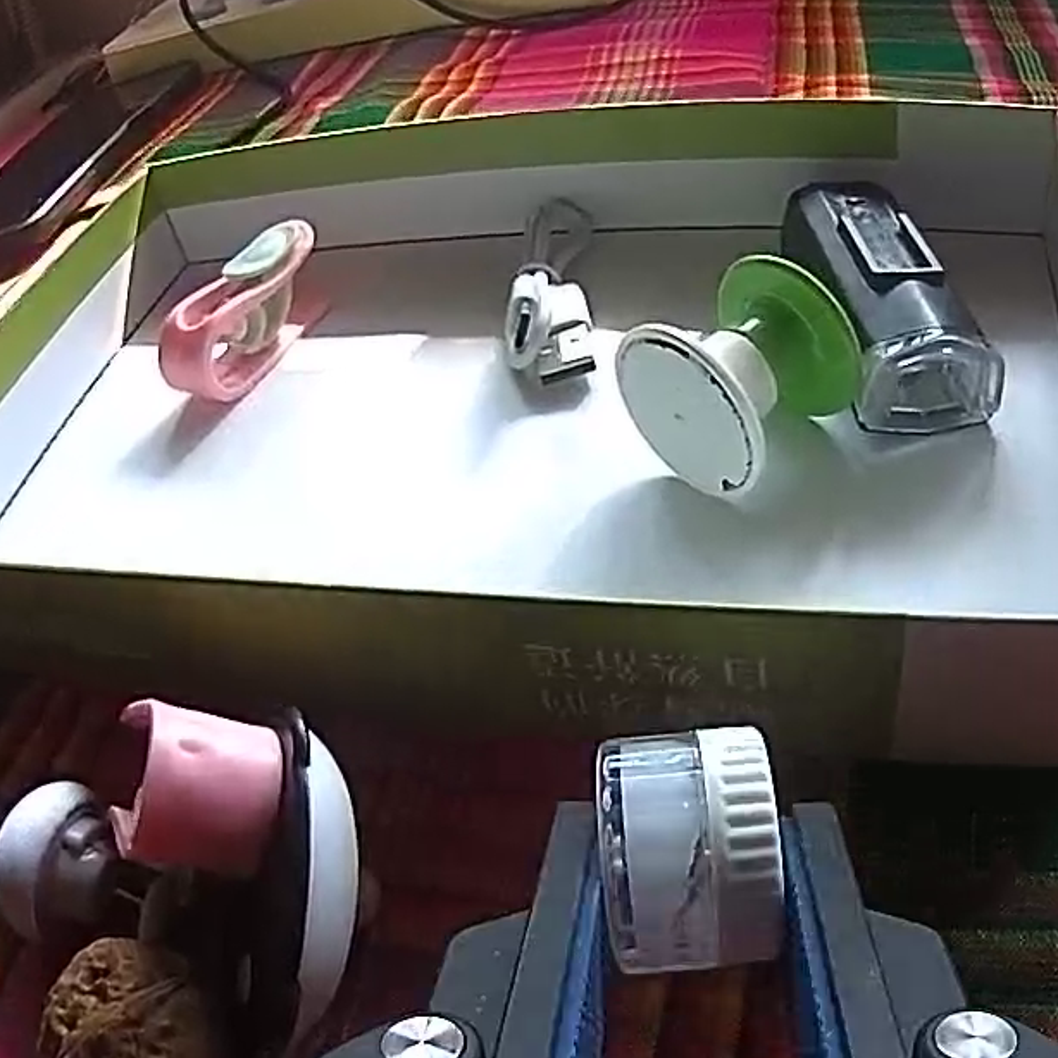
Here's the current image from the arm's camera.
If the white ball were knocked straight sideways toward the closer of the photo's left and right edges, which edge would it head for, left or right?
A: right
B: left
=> B: left
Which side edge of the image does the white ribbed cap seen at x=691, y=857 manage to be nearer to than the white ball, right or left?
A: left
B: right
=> B: right
